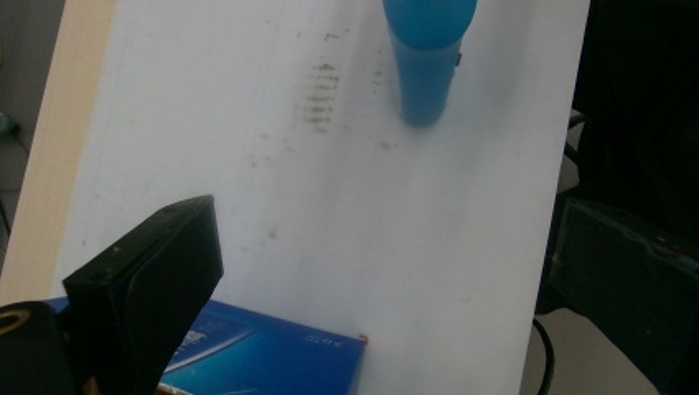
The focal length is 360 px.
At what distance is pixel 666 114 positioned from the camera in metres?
0.419

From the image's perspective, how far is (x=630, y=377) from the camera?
93.0cm

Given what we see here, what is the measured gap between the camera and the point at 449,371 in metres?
0.329

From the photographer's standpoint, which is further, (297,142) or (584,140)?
(584,140)

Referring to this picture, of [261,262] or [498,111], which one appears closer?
[498,111]

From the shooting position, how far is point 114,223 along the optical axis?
15.43 inches

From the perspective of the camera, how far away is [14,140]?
1.225 meters

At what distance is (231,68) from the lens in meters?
0.384

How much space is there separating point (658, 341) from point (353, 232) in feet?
0.955

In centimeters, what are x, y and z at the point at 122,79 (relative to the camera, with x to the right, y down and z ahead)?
(-25.8, -13.5, 40.4)

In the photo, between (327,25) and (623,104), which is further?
(623,104)

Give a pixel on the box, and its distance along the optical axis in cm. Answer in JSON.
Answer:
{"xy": [266, 356], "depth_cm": 26.9}

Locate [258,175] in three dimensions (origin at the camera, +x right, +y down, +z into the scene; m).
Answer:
(-0.095, -0.023, 0.370)

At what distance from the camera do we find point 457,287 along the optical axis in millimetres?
333

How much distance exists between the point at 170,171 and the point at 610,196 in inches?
21.32

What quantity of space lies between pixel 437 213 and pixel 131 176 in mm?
332

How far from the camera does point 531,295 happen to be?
1.061 ft

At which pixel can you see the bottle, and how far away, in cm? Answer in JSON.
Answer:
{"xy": [424, 56], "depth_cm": 21.1}

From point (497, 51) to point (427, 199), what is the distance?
0.518 feet
